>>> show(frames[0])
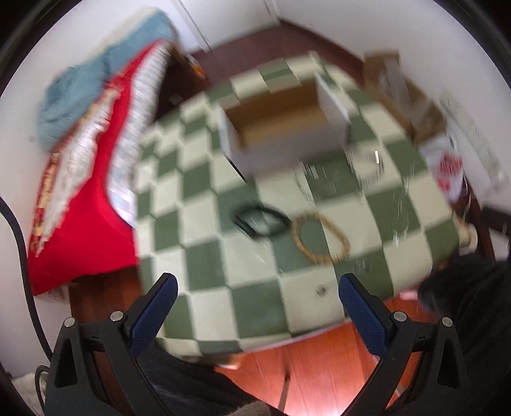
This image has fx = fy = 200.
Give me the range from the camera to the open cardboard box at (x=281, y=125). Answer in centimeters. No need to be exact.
Approx. 34 cm.

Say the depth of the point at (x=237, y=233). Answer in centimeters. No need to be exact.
Approx. 30 cm.

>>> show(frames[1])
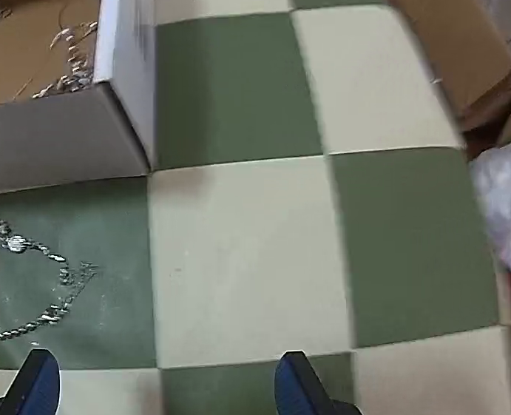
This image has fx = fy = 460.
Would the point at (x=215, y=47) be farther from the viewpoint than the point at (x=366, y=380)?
Yes.

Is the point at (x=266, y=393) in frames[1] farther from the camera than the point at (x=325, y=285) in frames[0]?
No.

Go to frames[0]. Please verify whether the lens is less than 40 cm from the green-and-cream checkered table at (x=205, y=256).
Yes.

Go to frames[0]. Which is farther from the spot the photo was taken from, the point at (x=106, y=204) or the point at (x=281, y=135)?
The point at (x=106, y=204).

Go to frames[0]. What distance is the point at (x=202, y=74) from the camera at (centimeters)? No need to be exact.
Approx. 132 cm.

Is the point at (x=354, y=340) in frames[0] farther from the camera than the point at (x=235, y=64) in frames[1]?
Yes.

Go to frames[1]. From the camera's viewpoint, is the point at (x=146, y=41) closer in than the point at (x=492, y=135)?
Yes.

